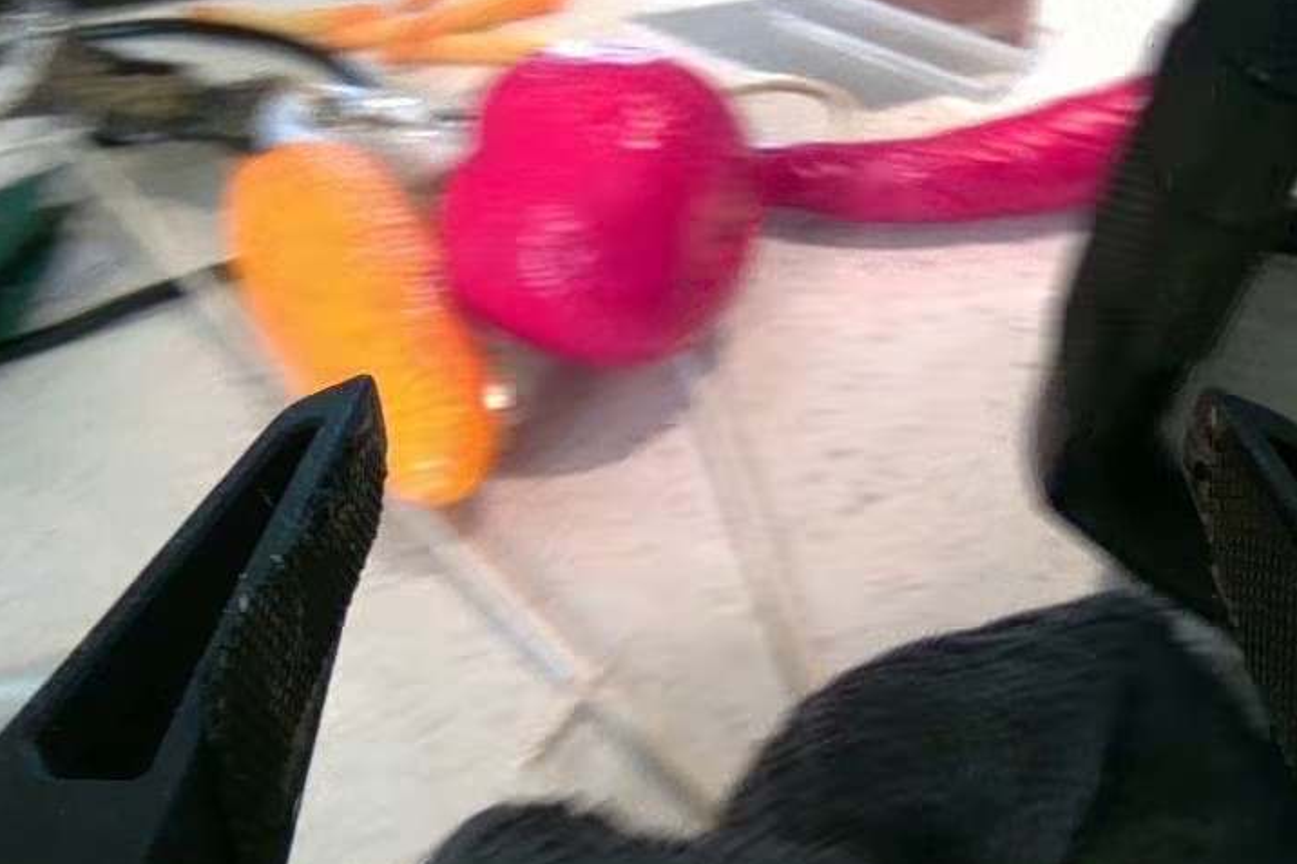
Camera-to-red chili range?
326 millimeters

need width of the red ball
68 millimeters

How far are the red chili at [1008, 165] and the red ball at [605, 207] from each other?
132 millimeters

